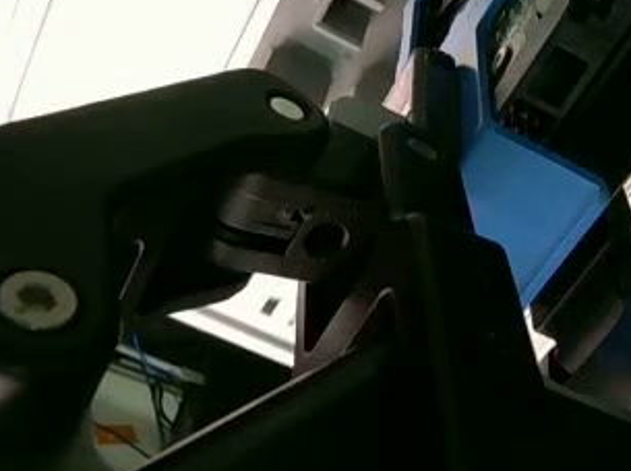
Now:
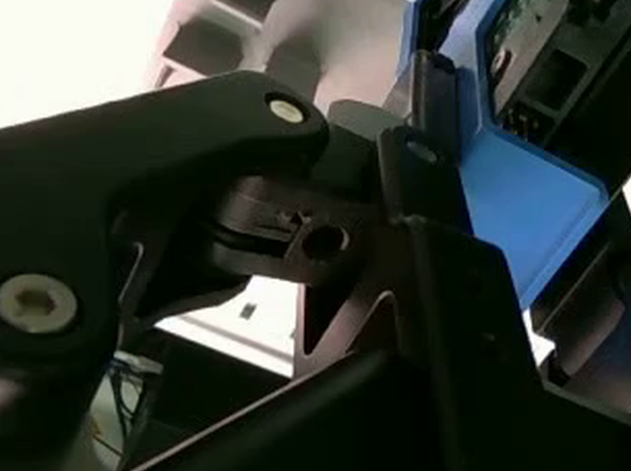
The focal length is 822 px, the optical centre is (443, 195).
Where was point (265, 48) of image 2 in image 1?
[355, 71]
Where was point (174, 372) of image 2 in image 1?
[216, 384]
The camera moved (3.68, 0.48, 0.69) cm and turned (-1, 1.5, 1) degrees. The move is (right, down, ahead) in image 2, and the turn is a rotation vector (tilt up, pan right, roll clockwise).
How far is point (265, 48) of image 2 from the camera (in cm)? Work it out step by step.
Match in image 1: (355, 71)
Lens distortion: small
Corrected for the turn = (355, 71) rotated by (1, -1.5, -1) degrees = (331, 58)
Parallax in x = 331 - 265 = 66 px
Pixels from centre = 331 - 443 = -112 px
Depth = (focal length * move right - pixels from centre * move ahead) / parallax = (822 * 3.68 - (-112) * 0.69) / 66 = (3024.96 - (-77.28)) / 66 = 3102.24 / 66 = 47.0 cm
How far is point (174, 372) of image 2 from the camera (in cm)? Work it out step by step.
Match in image 1: (216, 384)
Lens distortion: small
Corrected for the turn = (216, 384) rotated by (1, -1.5, -1) degrees = (197, 374)
Parallax in x = 197 - 174 = 23 px
Pixels from centre = 197 - 443 = -246 px
Depth = (focal length * move right - pixels from centre * move ahead) / parallax = (822 * 3.68 - (-246) * 0.69) / 23 = (3024.96 - (-169.74)) / 23 = 3194.7 / 23 = 138.9 cm
